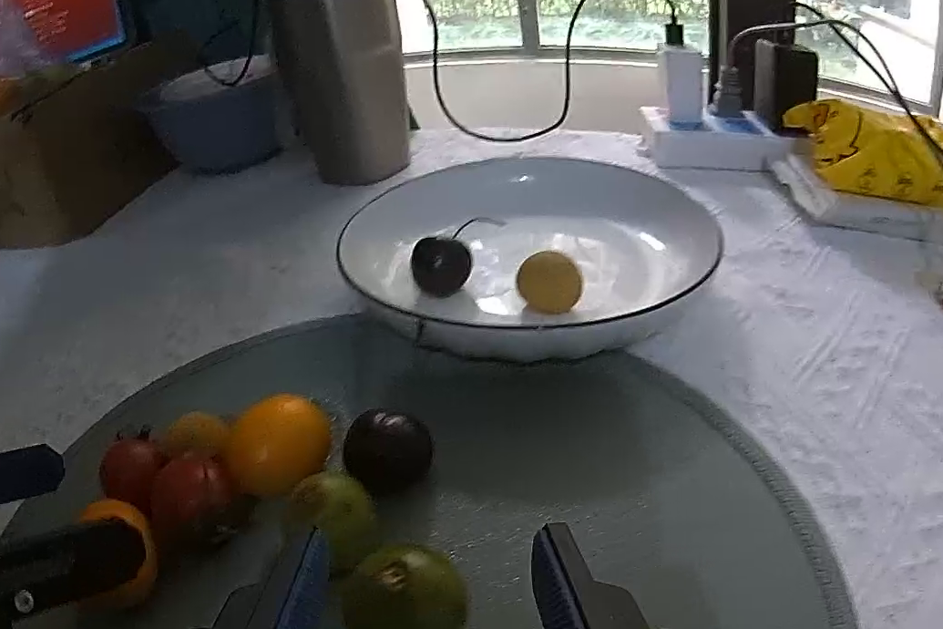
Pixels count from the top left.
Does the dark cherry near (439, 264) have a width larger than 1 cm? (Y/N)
Y.
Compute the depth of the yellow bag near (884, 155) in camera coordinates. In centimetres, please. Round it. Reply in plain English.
I'd estimate 23 cm.
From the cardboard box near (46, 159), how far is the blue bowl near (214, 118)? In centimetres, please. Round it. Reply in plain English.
Best guess: 15 cm.
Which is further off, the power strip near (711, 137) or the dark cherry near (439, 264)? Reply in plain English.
It would be the power strip.
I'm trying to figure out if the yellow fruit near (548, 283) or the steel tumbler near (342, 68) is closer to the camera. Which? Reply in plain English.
The yellow fruit.
